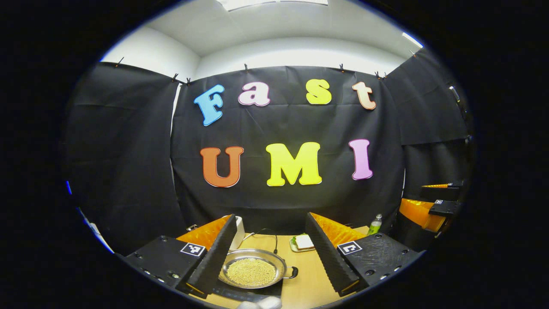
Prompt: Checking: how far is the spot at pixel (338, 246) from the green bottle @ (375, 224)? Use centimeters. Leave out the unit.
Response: 64.6

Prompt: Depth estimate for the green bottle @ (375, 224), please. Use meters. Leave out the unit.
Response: 0.429

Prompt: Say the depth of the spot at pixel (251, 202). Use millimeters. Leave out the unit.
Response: 771

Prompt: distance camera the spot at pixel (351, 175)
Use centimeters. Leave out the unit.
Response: 73.0

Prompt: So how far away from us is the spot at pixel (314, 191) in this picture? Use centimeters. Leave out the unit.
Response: 74.6

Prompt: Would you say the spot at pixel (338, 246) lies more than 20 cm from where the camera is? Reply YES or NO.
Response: NO

